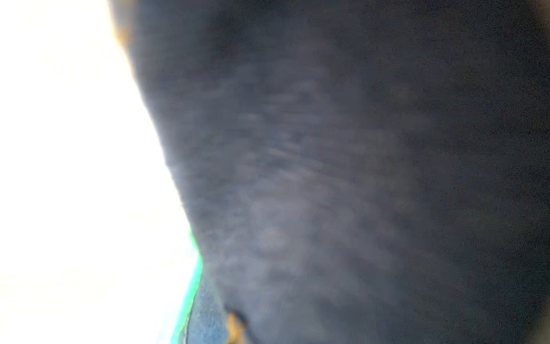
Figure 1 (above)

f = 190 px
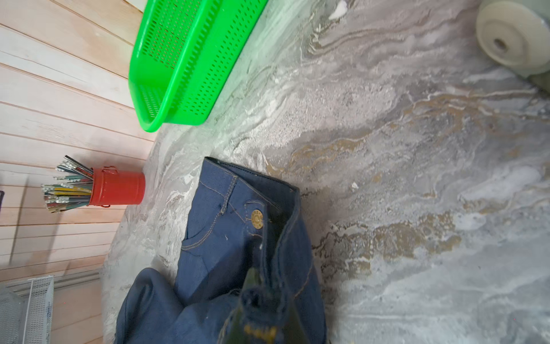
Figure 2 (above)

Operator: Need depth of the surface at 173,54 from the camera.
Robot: About 18 inches.
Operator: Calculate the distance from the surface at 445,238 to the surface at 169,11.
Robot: About 22 inches.
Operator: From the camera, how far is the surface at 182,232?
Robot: About 15 inches.
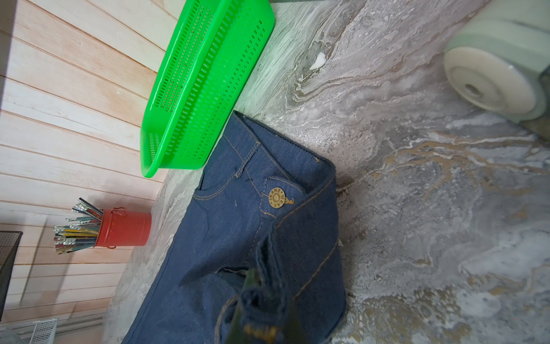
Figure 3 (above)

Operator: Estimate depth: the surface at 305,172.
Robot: About 8 inches.
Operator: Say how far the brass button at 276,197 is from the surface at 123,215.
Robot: About 20 inches.
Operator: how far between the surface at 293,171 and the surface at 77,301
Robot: About 38 inches.
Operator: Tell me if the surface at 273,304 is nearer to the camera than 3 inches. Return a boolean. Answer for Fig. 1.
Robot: True
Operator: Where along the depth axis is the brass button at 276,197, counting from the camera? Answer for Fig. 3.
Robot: About 9 inches.
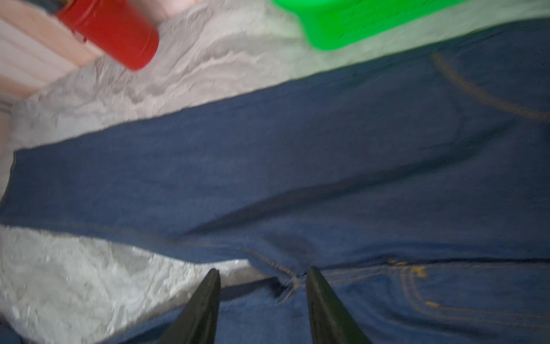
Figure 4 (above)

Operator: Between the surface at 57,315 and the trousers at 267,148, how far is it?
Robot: About 17 inches.
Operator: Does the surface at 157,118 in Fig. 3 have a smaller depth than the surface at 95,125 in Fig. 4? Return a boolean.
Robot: False
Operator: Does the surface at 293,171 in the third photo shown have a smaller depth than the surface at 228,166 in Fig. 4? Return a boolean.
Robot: True
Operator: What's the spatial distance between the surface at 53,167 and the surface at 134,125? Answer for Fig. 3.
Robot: About 8 inches.
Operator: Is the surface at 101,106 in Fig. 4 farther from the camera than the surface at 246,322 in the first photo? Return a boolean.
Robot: True
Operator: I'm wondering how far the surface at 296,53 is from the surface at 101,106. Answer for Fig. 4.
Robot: About 15 inches.
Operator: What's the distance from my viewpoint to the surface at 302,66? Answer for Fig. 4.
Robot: About 10 inches.
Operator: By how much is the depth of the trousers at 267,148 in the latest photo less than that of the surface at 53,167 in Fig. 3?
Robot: 9 inches.
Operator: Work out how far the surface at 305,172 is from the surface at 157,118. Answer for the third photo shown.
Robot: About 17 inches.
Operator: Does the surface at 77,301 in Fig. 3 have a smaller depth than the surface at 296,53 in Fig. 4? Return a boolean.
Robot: False
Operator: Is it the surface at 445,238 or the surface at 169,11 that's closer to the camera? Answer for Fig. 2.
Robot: The surface at 445,238.
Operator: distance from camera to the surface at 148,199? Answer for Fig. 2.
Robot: About 21 inches.
